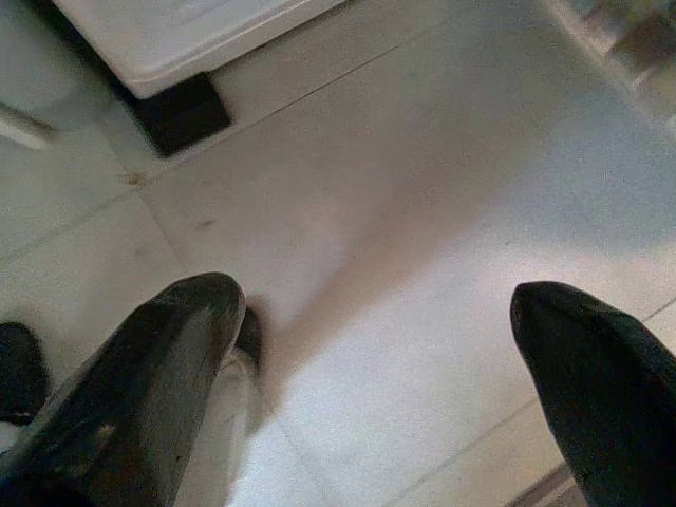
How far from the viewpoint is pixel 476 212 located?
65.6 centimetres

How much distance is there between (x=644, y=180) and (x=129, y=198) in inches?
31.77

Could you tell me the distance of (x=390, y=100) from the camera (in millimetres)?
642

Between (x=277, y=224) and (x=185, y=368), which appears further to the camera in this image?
(x=277, y=224)

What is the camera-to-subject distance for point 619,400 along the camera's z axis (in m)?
0.067

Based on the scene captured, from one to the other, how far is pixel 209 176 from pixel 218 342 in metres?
0.563

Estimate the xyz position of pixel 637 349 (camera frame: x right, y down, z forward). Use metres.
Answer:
(0.047, 0.016, 0.066)

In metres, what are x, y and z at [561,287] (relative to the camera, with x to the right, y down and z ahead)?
(0.049, 0.009, 0.092)

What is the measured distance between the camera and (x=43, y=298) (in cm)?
59.9

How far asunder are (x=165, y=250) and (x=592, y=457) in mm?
617

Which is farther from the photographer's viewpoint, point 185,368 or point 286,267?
point 286,267

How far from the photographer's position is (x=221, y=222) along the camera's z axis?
0.620 meters

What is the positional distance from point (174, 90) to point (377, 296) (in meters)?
0.411

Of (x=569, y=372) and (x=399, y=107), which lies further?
(x=399, y=107)

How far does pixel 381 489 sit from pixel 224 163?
0.538 meters

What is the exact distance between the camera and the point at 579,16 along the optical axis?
68.3 cm

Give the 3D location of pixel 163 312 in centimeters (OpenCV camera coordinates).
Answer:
(-3.1, 1.1, 7.4)

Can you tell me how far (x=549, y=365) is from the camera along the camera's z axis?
0.281ft

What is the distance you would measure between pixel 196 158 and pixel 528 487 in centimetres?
70.8

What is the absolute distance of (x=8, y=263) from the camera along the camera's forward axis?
59.4 centimetres

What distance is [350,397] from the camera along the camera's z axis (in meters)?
0.633
